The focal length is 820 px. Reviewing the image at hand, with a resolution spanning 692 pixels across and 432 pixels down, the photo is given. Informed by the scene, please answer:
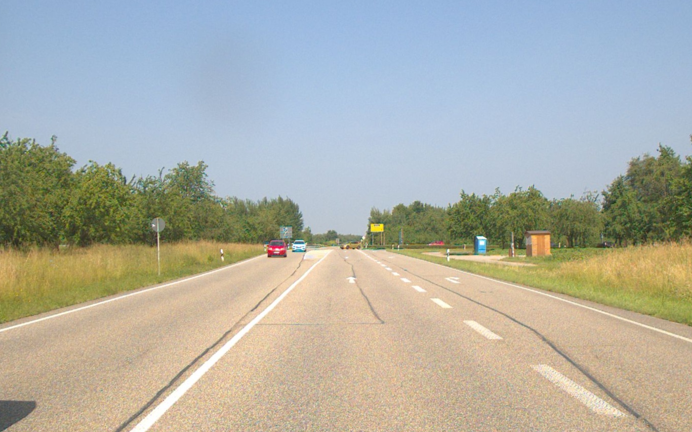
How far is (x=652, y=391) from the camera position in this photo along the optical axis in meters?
8.40

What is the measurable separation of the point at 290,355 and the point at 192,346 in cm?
184

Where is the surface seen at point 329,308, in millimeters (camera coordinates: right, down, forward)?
(-380, 2081, 19179)

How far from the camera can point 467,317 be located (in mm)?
16944

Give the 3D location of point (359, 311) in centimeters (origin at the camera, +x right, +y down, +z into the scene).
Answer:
(30, 207, 1838)

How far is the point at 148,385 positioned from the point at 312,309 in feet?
33.0

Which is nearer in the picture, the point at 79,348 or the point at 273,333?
the point at 79,348

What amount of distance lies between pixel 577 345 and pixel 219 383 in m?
5.74

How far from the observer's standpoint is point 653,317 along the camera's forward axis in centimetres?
1682

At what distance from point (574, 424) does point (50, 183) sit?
168 ft

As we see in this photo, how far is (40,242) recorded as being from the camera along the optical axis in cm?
747

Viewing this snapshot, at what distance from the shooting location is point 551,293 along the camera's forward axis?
2438 cm

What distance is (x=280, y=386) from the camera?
29.5 feet

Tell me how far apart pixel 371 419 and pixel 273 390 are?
180 centimetres

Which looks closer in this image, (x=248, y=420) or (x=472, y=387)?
(x=248, y=420)

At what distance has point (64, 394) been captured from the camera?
8568 mm

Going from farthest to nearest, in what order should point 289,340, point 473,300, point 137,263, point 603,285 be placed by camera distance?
1. point 137,263
2. point 603,285
3. point 473,300
4. point 289,340

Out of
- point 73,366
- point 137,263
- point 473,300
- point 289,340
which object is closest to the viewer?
point 73,366

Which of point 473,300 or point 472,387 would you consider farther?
point 473,300

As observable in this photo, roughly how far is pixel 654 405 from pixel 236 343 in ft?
22.3

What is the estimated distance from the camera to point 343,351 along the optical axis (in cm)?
1174

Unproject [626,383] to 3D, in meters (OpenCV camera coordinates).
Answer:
(3.11, 1.77, 8.95)

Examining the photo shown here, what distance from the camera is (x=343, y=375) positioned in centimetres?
954
